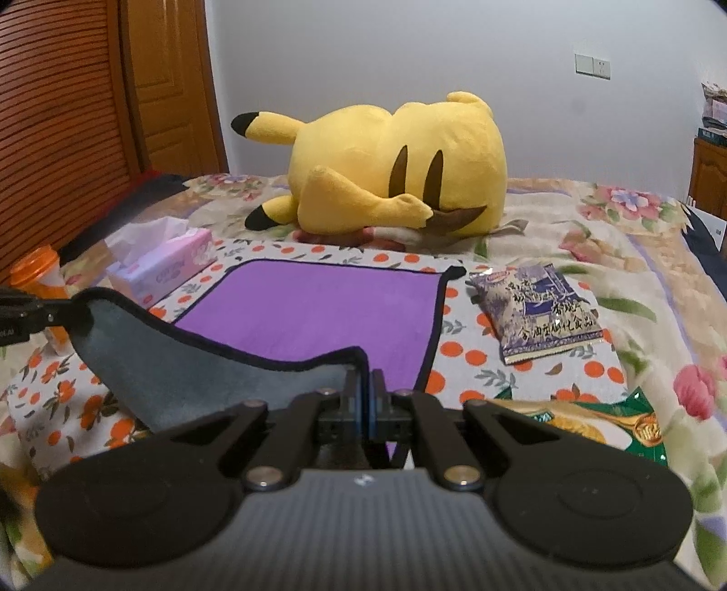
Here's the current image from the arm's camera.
The distance from the camera to point (x=400, y=337) is 313 mm.
Between point (x=248, y=142) and the bed at (x=636, y=254), the distance is 1911 mm.
The distance between the lens and the bed at (x=636, y=254) is 447 mm.
In camera coordinates, point (x=582, y=367) has a depth of 257 mm.
Seen from the camera, point (x=319, y=122) lies at a depth of 532 mm.
Along the optical axis, point (x=248, y=142) is offset behind point (x=328, y=110) by 239 mm.
